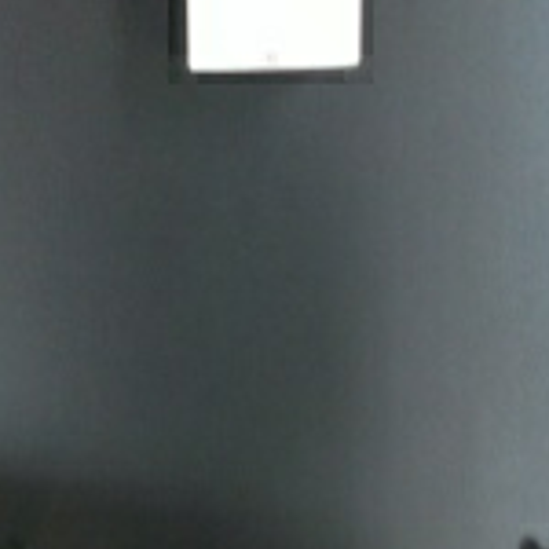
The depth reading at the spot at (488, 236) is 14.2 cm.
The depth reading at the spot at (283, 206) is 13.6 cm.
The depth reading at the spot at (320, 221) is 13.7 cm.
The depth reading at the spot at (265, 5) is 10.1 cm.
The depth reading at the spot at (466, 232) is 14.1 cm.
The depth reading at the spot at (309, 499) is 14.5 cm.
